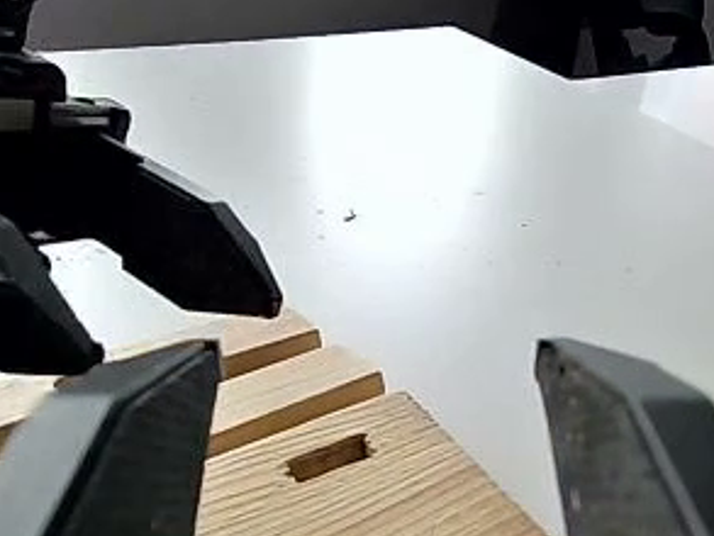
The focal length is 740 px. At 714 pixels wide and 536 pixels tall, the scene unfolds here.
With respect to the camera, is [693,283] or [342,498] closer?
[342,498]

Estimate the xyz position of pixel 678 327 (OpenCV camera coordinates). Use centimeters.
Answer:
(17.7, 3.3, 39.5)

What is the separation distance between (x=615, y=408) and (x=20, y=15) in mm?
193

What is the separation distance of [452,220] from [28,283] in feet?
1.258

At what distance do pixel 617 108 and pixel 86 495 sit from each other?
71.3cm

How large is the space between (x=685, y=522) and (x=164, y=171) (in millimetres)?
172

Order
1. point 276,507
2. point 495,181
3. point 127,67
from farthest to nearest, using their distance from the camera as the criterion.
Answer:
point 127,67, point 495,181, point 276,507

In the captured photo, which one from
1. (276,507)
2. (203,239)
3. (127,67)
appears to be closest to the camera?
(203,239)

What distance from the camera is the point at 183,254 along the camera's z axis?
0.645 feet

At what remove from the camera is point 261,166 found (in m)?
0.564

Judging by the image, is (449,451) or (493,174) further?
(493,174)

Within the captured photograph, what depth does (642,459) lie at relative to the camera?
69 millimetres

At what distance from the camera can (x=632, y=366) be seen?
8.4 cm

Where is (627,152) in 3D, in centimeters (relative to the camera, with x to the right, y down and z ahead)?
(22.5, -9.6, 60.7)

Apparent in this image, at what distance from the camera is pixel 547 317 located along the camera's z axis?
40.4 centimetres

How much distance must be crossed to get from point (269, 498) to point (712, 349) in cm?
25.1

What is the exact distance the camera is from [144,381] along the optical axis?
81 mm

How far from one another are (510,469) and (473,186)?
281 mm

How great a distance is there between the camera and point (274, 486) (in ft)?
0.876

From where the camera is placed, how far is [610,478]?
76 millimetres

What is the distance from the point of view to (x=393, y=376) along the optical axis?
0.359 meters

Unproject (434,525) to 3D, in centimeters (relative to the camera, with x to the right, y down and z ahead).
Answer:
(2.7, 8.9, 24.9)

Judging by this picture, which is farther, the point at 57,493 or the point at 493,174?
the point at 493,174
